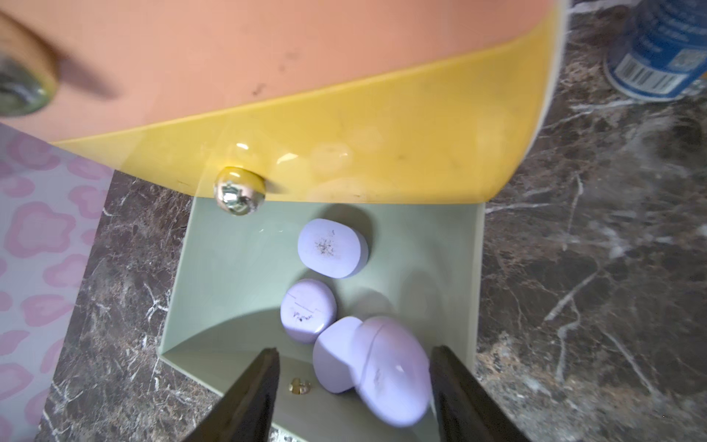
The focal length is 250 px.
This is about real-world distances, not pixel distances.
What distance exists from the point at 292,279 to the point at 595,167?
25.8cm

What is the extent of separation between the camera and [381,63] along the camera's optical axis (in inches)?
1.67

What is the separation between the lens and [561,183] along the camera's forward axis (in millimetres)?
183

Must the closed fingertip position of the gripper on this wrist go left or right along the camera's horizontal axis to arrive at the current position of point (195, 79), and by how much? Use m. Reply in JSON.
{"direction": "left", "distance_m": 0.033}

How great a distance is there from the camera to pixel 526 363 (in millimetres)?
170

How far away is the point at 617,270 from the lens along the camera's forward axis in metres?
0.161

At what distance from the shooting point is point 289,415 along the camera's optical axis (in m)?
0.147

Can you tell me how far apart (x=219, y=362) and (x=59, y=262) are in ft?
1.677

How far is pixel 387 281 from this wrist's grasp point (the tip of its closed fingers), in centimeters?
11.6

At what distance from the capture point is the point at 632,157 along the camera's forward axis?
16.9 cm

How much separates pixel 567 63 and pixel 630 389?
21.7 centimetres

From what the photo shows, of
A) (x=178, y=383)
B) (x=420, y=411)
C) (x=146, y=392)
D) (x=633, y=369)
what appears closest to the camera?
(x=420, y=411)

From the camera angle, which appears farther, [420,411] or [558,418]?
[558,418]

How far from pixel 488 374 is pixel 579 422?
0.052m

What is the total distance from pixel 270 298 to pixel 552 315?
0.230 meters

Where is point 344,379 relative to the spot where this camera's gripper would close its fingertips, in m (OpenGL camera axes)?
(-0.005, -0.046, -0.067)

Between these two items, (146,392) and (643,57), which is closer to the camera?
(643,57)

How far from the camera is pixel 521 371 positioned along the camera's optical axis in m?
0.171

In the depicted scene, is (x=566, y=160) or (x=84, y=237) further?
(x=84, y=237)

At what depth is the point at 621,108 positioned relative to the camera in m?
0.177

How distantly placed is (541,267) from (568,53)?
0.528 ft

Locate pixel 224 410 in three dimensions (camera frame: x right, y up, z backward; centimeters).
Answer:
(-3.3, -4.6, -6.5)

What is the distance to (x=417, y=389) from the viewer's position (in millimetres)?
132

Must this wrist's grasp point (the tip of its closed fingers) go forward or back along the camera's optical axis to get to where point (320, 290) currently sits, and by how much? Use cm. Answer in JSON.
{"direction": "forward", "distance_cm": 10.7}

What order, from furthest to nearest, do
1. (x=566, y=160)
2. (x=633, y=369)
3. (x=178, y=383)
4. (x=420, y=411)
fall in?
(x=178, y=383) > (x=566, y=160) > (x=633, y=369) > (x=420, y=411)

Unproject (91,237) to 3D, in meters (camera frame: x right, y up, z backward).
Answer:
(-0.515, -0.029, -0.490)

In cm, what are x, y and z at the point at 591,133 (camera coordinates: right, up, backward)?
(17.7, 6.0, -18.1)
